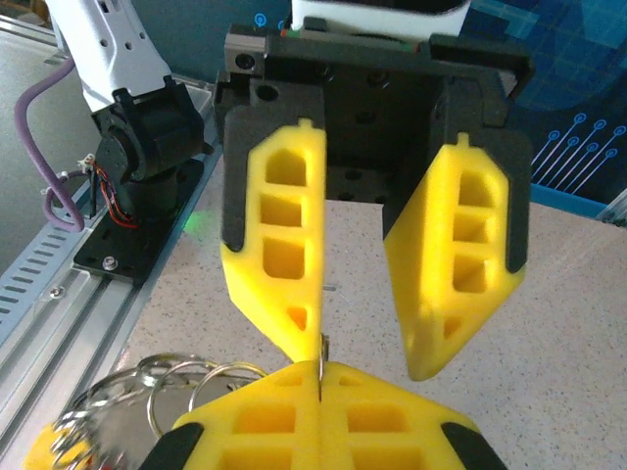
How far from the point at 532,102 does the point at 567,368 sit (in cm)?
42.0

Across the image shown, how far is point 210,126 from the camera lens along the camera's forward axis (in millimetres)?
580

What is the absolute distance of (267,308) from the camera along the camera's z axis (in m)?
0.09

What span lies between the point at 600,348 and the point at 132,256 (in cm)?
55.8

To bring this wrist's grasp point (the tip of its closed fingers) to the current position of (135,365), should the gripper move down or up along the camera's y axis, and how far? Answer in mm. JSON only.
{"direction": "down", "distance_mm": 74}

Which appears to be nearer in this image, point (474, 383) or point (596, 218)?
point (474, 383)

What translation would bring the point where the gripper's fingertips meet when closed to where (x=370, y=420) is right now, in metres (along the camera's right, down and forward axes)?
(0.009, -0.001, -0.021)

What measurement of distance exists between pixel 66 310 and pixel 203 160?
0.26 metres

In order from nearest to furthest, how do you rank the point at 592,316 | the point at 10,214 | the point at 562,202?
the point at 10,214 → the point at 592,316 → the point at 562,202

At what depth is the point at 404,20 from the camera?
125 mm

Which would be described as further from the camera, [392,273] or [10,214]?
[10,214]

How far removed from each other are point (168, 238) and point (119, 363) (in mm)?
146

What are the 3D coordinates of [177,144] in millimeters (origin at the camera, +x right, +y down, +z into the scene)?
(-125, -86, 348)

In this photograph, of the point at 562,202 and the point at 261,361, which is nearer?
the point at 261,361

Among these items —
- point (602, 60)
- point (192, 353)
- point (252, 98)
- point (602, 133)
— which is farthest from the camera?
point (602, 133)

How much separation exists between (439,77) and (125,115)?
0.924ft

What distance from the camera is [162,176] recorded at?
0.38 meters

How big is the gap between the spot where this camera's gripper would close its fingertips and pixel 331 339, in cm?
30.5

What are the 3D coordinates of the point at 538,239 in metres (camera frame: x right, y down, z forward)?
(0.348, 0.001, 0.593)

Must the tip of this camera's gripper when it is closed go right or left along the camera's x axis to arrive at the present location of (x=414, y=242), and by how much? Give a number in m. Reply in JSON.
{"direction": "right", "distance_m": 0.028}

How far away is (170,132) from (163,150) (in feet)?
0.06

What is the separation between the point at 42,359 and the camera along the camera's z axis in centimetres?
31.1

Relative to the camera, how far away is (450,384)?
1.275 feet

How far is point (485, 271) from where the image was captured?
0.335ft

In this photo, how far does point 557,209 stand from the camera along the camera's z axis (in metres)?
0.69

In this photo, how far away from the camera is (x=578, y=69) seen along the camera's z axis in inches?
22.68

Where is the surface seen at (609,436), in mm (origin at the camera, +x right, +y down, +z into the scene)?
(305, 204, 393)
